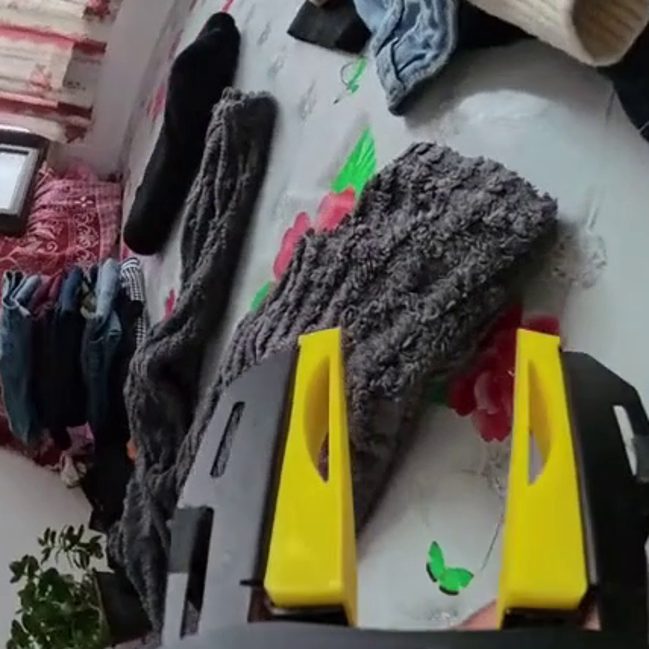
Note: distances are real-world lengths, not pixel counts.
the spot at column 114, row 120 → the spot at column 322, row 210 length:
1.727 m
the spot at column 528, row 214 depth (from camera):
0.180 m
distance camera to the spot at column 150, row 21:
1.351 m
